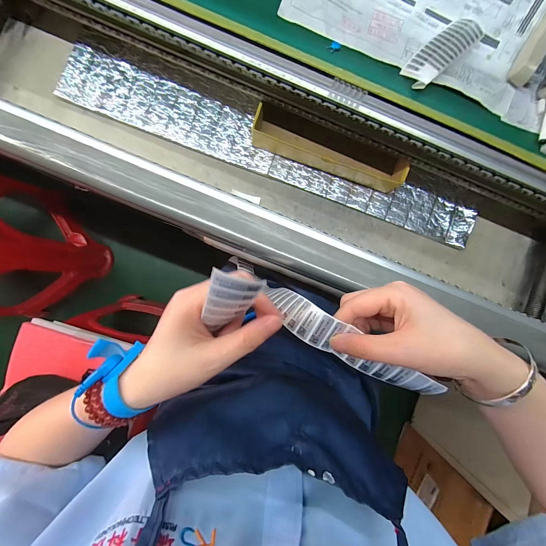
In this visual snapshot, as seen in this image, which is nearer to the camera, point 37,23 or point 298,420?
point 298,420

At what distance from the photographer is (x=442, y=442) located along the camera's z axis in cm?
85.3

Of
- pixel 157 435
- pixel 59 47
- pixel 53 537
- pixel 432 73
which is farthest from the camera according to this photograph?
pixel 59 47

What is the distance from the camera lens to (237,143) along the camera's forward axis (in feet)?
1.333

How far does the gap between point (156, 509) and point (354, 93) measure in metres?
0.412

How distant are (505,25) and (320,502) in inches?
20.93

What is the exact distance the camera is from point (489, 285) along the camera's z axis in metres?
0.428

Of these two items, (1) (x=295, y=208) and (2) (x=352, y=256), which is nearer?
(2) (x=352, y=256)

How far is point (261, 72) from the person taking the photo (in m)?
0.318

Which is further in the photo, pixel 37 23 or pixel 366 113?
pixel 37 23

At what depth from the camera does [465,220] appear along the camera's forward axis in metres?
0.419

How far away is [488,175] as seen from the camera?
33.2 centimetres

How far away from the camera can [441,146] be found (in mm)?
326

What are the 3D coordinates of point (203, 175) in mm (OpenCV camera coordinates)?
(-104, -146, 409)

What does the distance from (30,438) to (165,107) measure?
425mm

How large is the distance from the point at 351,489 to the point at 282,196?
353 mm

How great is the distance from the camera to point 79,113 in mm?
403

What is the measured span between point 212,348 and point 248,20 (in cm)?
36.6

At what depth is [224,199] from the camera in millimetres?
303

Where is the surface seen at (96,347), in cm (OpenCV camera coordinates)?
(-13.3, 5.6, 20.5)

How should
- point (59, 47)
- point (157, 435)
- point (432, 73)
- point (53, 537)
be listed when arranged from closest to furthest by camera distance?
point (53, 537), point (157, 435), point (432, 73), point (59, 47)

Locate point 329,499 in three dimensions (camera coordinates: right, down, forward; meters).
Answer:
(0.046, 0.186, 0.225)

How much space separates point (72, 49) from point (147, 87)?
0.391ft
